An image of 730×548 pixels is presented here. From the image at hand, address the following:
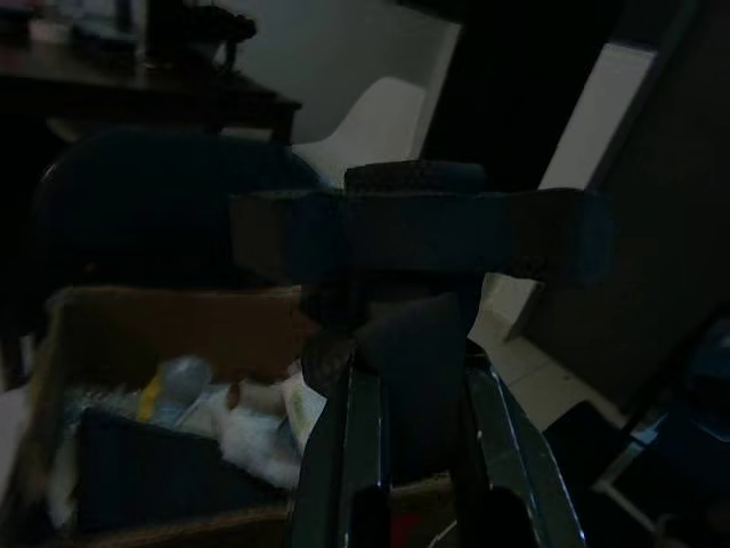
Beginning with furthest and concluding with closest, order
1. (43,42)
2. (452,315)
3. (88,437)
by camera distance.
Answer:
(43,42) > (88,437) > (452,315)

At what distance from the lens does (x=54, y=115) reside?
2.751 feet

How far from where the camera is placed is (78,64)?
0.91 metres

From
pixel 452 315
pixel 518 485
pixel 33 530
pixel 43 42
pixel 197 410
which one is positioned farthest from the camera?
pixel 43 42

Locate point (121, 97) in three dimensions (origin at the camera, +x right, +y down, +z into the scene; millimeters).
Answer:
(-473, -337, 873)

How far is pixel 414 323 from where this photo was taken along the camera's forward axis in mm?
88

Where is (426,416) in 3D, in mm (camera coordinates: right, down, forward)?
(9, 25, 83)

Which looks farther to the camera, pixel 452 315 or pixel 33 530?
pixel 33 530

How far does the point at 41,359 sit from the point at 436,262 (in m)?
0.48

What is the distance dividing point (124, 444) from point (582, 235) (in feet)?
1.58

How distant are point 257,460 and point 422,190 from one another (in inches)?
19.00

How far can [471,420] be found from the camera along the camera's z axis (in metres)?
0.08

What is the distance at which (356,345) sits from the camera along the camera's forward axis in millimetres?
90

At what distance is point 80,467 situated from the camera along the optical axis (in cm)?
39.5

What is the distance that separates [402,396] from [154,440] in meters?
0.47

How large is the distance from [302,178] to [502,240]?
25.59 inches

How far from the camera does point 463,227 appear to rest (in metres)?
0.10

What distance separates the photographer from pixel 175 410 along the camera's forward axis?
1.855 ft

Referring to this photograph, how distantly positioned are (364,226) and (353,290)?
0.01 meters

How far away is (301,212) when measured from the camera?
0.312 feet

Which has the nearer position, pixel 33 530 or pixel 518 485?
pixel 518 485

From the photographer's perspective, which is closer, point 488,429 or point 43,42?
point 488,429

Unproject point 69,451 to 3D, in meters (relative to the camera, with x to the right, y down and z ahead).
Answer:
(-0.296, 0.170, 0.453)
